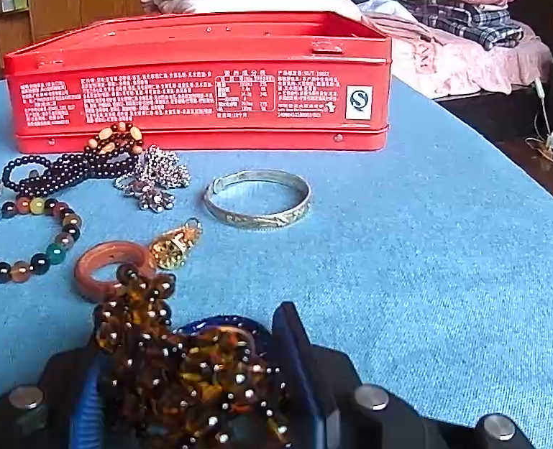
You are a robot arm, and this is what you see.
### In terms of depth, which comes first from the camera: the surface at (x=408, y=399) or the surface at (x=318, y=333)?
The surface at (x=408, y=399)

### The surface at (x=224, y=432) and the surface at (x=408, y=399): distance? Roughly is fine.
2 inches

### What is the depth value of the surface at (x=272, y=357)? Roughly is fine.
4 inches

### Which is nearer to us in this shot, the surface at (x=224, y=432) or the surface at (x=110, y=80)?
The surface at (x=224, y=432)

### I want to know how far the surface at (x=499, y=272) is from the camera. Roughly is fine.
6 inches

### Please report the distance between the lens and the surface at (x=181, y=159). Roughly is fine.
10 inches

